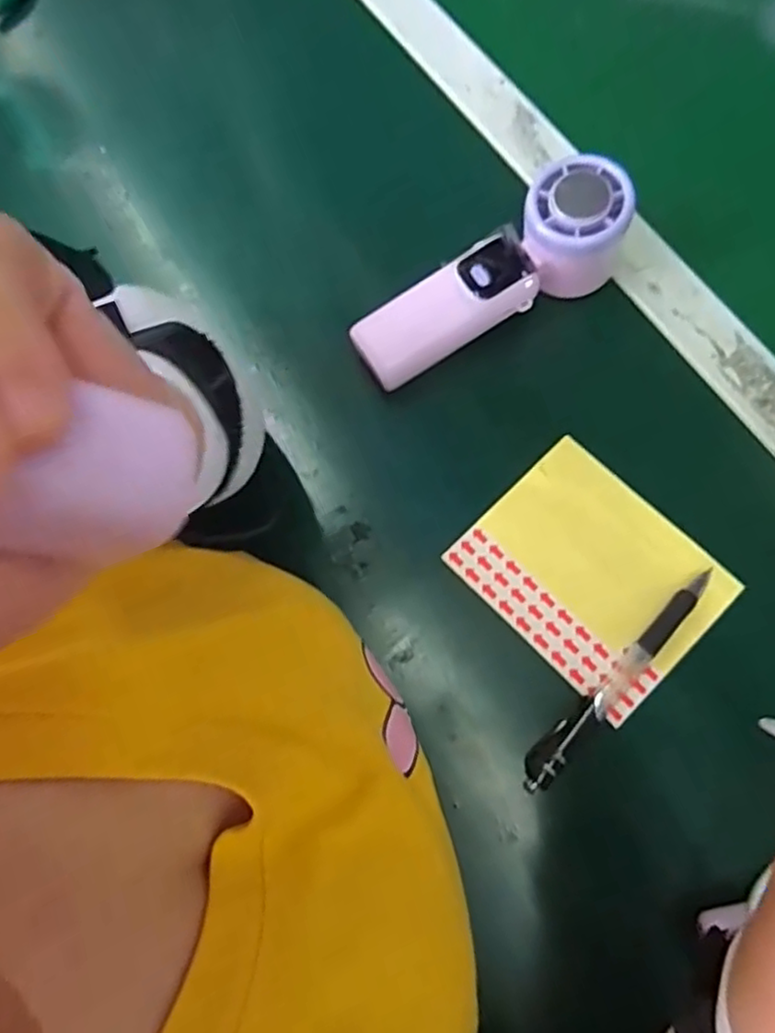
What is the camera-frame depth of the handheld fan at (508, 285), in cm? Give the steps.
Edge pixels: (379, 385), (630, 178)
Actual span across the view ≈ 18.1 cm
Span in pixels = √((630 - 379)² + (385 - 178)²) = 325 px
Focal length ≈ 670 px
Depth = focal length × actual span / span in pixels = 670 × 18.1 / 325 = 37.3 cm
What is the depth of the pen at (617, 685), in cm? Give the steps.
Edge pixels: (708, 569), (525, 790)
Actual span across the view ≈ 14.1 cm
Span in pixels = √((708 - 525)² + (790 - 569)²) = 287 px
Depth = focal length × actual span / span in pixels = 670 × 14.1 / 287 = 32.9 cm
